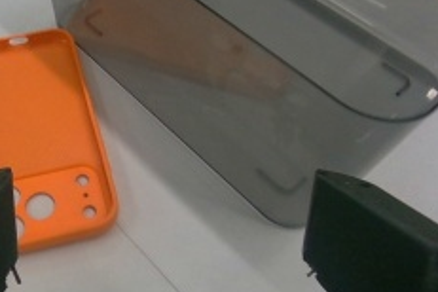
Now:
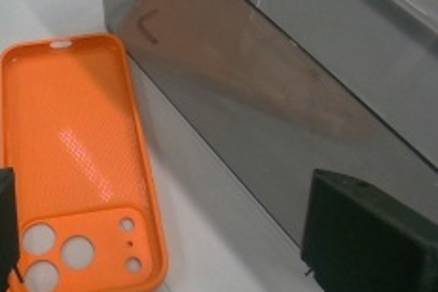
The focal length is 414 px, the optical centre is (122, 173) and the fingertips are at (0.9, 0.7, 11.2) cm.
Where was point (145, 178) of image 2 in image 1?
[96, 142]
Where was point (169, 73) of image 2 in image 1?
[114, 58]
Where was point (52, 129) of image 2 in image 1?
[14, 111]
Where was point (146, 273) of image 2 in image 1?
[101, 217]
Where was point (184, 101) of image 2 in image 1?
[126, 77]
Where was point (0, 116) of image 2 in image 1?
out of view
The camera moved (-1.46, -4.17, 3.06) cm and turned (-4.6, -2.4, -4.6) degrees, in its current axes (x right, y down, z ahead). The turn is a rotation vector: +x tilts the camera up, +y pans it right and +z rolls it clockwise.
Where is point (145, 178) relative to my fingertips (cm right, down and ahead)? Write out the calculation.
In image 1: (96, 142)
Lens distortion: small
With the camera's turn undone = (96, 142) rotated by (4.6, 2.4, 4.6) degrees = (117, 107)
Parallax in y = 107 - 178 = -71 px
Pixels from centre = 107 - 173 = -66 px
Depth = (focal length × move down - pixels from centre × move ahead) / parallax = (414 × (-4.17) - (-66) × 3.06) / (-71) = (-1726.38 - (-201.96)) / (-71) = -1524.42 / (-71) = 21.5 cm
Right of the camera = (x - centre x) × depth / focal length = (145 - 122) × 21.5 / 414 = 1.2 cm
Down from the camera = (y - centre y) × depth / focal length = (178 - 173) × 21.5 / 414 = 0.3 cm
From the fingertips = (right, down, depth) - fingertips = (1.2, 0.3, 21.5) - (0.9, 0.7, 11.2) = (0.3, -0.4, 10.3) cm
Between the fingers? no
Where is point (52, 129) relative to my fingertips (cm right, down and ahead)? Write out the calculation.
In image 1: (14, 111)
Lens distortion: small
With the camera's turn undone = (14, 111) rotated by (4.6, 2.4, 4.6) degrees = (37, 69)
Parallax in y = 69 - 129 = -60 px
Pixels from centre = 69 - 173 = -104 px
Depth = (focal length × move down - pixels from centre × move ahead) / parallax = (414 × (-4.17) - (-104) × 3.06) / (-60) = (-1726.38 - (-318.24)) / (-60) = -1408.14 / (-60) = 23.5 cm
Right of the camera = (x - centre x) × depth / focal length = (52 - 122) × 23.5 / 414 = -4.0 cm
Down from the camera = (y - centre y) × depth / focal length = (129 - 173) × 23.5 / 414 = -2.5 cm
From the fingertips = (right, down, depth) - fingertips = (-4.0, -2.5, 23.5) - (0.9, 0.7, 11.2) = (-4.9, -3.2, 12.3) cm
Between the fingers? no
